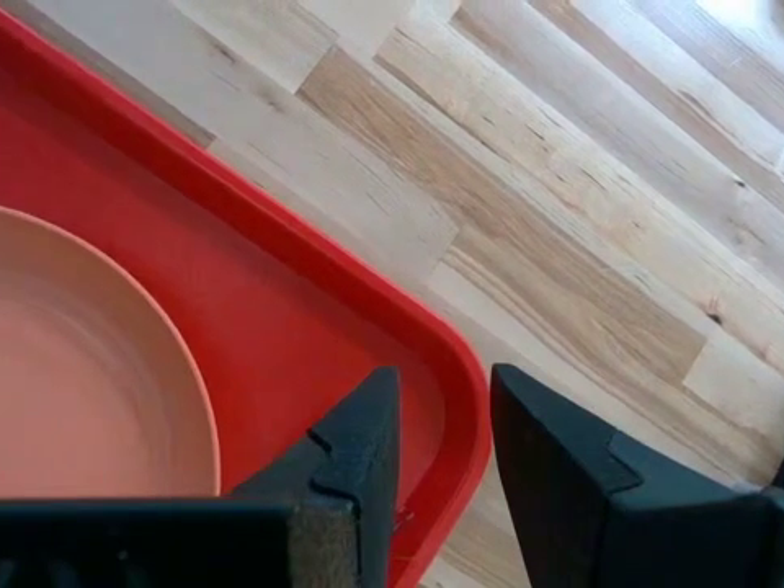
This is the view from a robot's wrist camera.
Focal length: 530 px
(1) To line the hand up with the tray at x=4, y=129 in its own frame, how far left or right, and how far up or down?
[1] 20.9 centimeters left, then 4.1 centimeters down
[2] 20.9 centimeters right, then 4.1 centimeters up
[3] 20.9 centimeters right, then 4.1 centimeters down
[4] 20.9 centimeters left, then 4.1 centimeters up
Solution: 4
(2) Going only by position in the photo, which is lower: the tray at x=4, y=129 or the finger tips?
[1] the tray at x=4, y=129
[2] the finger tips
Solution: 2
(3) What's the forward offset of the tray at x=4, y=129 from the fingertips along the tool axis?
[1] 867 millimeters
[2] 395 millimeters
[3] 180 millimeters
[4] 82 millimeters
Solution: 3
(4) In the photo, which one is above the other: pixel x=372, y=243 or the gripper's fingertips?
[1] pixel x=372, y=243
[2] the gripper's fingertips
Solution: 1
